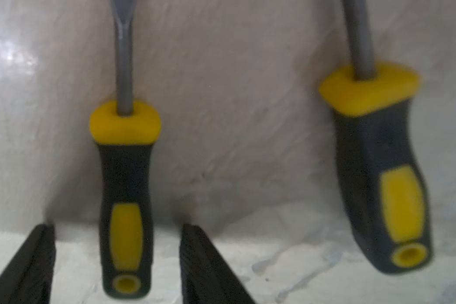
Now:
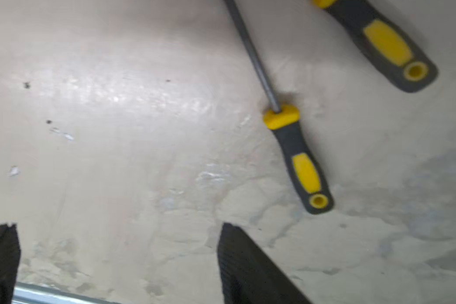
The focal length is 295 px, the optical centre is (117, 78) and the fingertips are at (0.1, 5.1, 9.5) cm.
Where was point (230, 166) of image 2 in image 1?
[235, 183]
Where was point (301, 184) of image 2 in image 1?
[387, 227]
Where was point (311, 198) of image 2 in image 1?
[398, 250]
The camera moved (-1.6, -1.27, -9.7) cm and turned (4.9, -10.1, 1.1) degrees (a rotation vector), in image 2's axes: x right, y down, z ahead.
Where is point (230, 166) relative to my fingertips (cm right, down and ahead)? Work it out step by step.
Match in image 1: (235, 183)
Lens distortion: small
Corrected for the turn = (235, 183) rotated by (-4.9, 10.1, -1.1) degrees = (309, 221)
Disparity in x = 309 − 230 = 79 px
Pixels from centre = 309 − 117 = 192 px
Depth = (focal length × move right − pixels from centre × move ahead) / disparity = (295 × (-1.6) − 192 × (-9.7)) / 79 = (-472 − (-1862.4)) / 79 = 1390.4 / 79 = 17.6 cm
Right of the camera ≈ 6.7 cm
Down from the camera ≈ 4.9 cm
From the fingertips = (right, down, depth) − fingertips = (6.7, 4.9, 17.6) − (0.1, 5.1, 9.5) = (6.6, -0.2, 8.1) cm
If I closed now, would that point be between the fingertips? no
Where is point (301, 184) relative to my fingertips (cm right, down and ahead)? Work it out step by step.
Match in image 1: (387, 227)
Lens distortion: small
Corrected for the turn = (387, 227) rotated by (-4.9, 10.1, -1.1) degrees = (528, 291)
Disparity in x = 528 − 301 = 227 px
Pixels from centre = 528 − 117 = 411 px
Depth = (focal length × move right − pixels from centre × move ahead) / disparity = (295 × (-1.6) − 411 × (-9.7)) / 227 = (-472 − (-3986.7)) / 227 = 3514.7 / 227 = 15.5 cm
Right of the camera ≈ 9.7 cm
Down from the camera ≈ 5.2 cm
From the fingertips = (right, down, depth) − fingertips = (9.7, 5.2, 15.5) − (0.1, 5.1, 9.5) = (9.6, 0.1, 6.0) cm
If I closed now, would that point be between the fingertips? no
